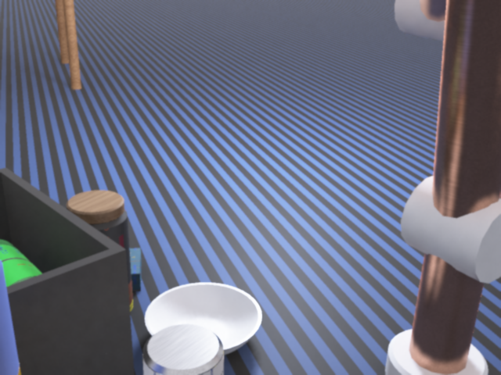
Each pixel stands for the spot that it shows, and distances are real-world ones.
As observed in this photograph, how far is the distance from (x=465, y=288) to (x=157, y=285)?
0.401m

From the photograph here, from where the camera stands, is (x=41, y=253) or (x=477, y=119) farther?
(x=41, y=253)

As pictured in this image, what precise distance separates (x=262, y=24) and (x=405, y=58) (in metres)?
0.993

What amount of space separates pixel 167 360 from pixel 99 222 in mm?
228

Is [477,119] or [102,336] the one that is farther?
[102,336]

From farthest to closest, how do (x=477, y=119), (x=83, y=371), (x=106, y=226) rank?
(x=106, y=226), (x=83, y=371), (x=477, y=119)

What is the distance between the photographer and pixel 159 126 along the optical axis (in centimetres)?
141.6

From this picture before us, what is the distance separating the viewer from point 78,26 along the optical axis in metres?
2.808

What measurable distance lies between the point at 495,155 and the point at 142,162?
82.0 cm

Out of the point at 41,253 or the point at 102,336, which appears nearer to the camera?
the point at 102,336

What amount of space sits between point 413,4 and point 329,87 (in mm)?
1143

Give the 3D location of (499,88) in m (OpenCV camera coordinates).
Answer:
(0.195, -0.077, 0.459)

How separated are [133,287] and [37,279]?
0.290m

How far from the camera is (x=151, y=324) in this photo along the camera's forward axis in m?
0.663

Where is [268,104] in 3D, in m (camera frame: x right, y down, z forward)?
(0.049, -0.230, 1.623)

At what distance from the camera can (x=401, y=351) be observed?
0.614 meters

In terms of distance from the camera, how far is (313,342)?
67.9cm

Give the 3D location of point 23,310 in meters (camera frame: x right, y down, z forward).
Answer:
(-0.183, 0.099, 0.472)

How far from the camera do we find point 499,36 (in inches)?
17.31

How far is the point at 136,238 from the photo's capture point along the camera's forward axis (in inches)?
35.32

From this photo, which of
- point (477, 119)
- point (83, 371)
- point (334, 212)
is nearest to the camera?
point (477, 119)

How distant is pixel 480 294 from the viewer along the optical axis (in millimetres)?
557

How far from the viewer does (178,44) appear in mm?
2434
